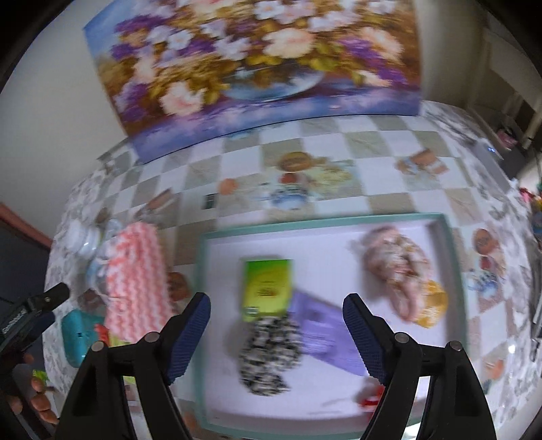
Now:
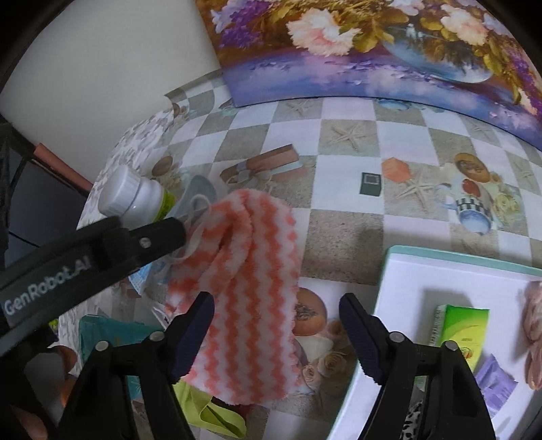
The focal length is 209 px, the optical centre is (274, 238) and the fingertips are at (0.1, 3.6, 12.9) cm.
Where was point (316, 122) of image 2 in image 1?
[185, 167]
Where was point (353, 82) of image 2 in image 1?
[209, 128]
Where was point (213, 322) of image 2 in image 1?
[120, 307]
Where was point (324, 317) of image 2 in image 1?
[186, 287]
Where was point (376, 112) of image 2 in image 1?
[223, 147]
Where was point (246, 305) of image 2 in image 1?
[135, 294]
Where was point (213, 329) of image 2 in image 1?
[121, 311]
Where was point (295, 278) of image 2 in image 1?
[163, 270]
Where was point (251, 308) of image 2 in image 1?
[137, 296]
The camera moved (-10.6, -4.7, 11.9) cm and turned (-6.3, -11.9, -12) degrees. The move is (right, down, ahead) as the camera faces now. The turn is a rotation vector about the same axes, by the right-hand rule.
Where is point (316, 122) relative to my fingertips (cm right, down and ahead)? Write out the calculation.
Same point in image 1: (185, 167)
Lens distortion: too large to triangulate
Depth by eye ≈ 21.9 cm
Right of the camera ≈ 5.0 cm
Down from the camera ≈ -14.0 cm
Offset = (right, down, depth) - fingertips = (5.0, -14.0, 21.9) - (0.1, 3.6, 12.9) = (4.9, -17.6, 9.0) cm
Would closing now pinch that exact spot? no
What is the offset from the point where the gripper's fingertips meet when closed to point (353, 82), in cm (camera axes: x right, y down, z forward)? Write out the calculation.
Same point in image 1: (209, 128)
Lens distortion: too large to triangulate
Depth by eye ≈ 19.9 cm
Right of the camera ≈ 10.2 cm
Down from the camera ≈ -20.3 cm
Offset = (right, down, depth) - fingertips = (10.2, -20.3, 19.9) - (0.1, 3.6, 12.9) = (10.1, -23.9, 7.0) cm
Would closing now pinch that exact spot? no
